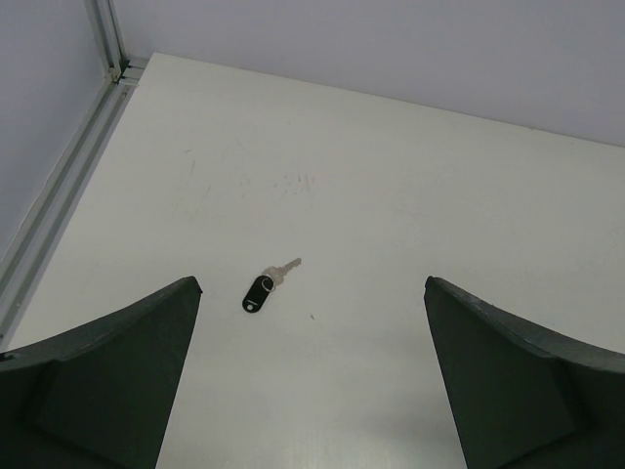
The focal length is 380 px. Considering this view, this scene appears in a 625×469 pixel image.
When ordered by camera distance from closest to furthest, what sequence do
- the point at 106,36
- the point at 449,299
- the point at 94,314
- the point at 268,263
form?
1. the point at 449,299
2. the point at 94,314
3. the point at 268,263
4. the point at 106,36

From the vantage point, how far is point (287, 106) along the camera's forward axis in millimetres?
616

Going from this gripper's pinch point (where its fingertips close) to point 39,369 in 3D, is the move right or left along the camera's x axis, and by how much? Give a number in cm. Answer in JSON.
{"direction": "left", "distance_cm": 4.5}

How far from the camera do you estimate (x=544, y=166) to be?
2.140 ft

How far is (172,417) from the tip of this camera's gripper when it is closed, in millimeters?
287

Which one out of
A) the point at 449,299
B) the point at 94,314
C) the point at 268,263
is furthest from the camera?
the point at 268,263

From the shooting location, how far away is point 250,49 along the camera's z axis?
2.018 feet

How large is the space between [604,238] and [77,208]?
0.745 meters

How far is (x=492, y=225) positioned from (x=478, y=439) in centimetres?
51.2

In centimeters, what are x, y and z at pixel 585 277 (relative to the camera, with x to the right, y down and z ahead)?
(38.5, 5.2, 53.8)

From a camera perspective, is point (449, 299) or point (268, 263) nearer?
point (449, 299)

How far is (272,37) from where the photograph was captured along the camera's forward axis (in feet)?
1.961

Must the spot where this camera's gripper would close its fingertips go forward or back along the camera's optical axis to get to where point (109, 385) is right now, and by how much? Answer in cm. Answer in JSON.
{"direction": "back", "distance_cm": 6.4}

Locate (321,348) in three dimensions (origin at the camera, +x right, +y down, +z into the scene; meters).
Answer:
(0.008, 0.117, 0.418)

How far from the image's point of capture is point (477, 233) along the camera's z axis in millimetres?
546

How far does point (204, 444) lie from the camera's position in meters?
0.350

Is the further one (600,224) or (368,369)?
(600,224)

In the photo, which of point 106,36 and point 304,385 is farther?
point 106,36

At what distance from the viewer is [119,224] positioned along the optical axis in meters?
0.453

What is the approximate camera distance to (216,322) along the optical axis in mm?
412

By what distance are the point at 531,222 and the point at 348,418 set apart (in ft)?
1.344

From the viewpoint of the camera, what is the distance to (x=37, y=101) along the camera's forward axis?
1.558 ft

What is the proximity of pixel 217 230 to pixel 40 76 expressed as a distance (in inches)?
11.59

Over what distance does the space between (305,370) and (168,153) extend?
0.339m

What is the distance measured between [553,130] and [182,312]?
79.9 centimetres

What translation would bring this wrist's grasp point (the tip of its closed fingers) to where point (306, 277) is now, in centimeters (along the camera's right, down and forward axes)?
(-0.9, 2.7, 31.0)

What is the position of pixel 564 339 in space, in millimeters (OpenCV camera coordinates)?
(56, 22, 85)
